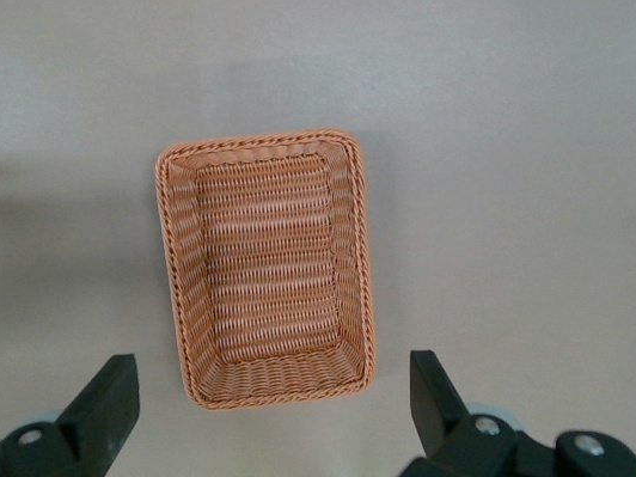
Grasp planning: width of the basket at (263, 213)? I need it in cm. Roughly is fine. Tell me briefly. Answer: Around 24 cm, I'd say.
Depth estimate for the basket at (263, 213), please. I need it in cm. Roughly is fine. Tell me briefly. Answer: Somewhere near 60 cm.
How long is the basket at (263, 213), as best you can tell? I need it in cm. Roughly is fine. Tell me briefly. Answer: around 33 cm
